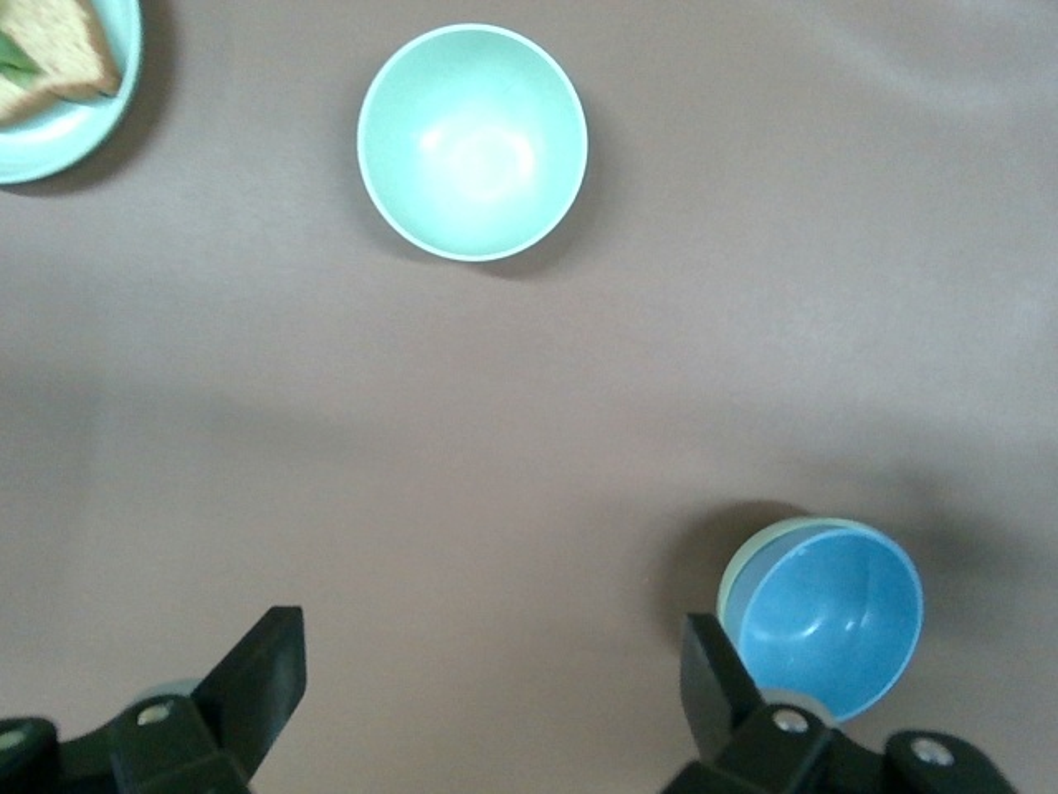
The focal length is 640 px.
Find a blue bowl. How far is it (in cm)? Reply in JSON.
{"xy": [820, 616], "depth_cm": 45.5}
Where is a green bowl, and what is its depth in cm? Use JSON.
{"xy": [471, 136], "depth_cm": 42.1}
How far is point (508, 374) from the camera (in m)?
0.449
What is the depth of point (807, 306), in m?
0.446
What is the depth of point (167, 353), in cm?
44.2
